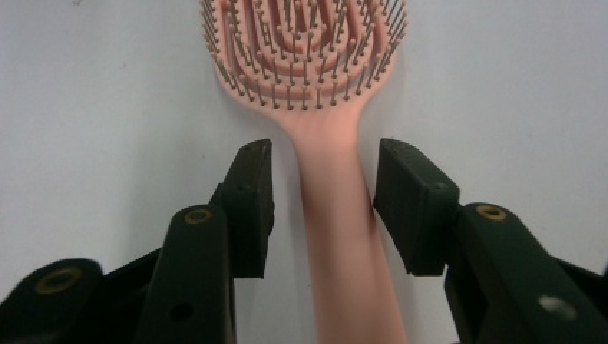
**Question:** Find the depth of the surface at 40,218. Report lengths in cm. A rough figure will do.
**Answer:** Roughly 12 centimeters.

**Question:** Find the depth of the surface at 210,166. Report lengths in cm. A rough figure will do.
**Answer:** Roughly 13 centimeters.

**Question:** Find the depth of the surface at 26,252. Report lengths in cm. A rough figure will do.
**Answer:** Roughly 12 centimeters.

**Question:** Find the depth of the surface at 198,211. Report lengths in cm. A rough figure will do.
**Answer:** Roughly 7 centimeters.

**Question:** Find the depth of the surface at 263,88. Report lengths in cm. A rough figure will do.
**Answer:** Roughly 11 centimeters.

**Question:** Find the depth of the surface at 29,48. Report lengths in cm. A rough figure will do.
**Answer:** Roughly 13 centimeters.

